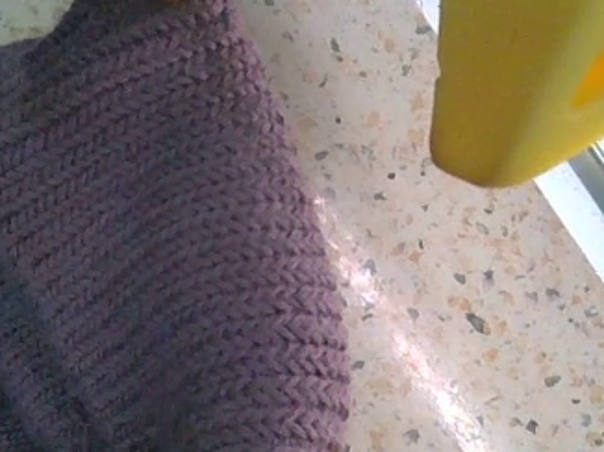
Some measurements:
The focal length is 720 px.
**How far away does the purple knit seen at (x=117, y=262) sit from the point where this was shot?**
3.5 in

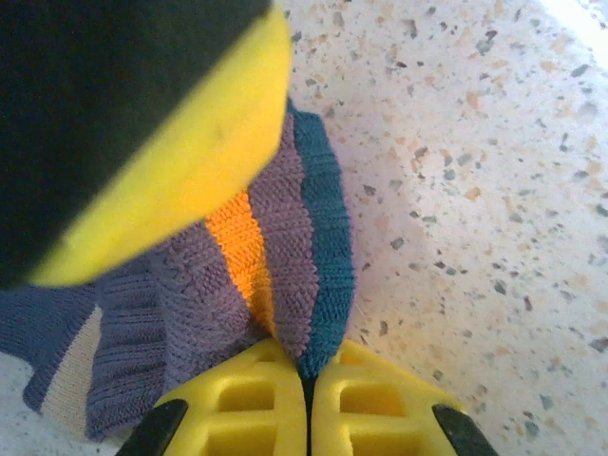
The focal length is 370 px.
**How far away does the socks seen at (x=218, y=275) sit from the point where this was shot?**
3.3 in

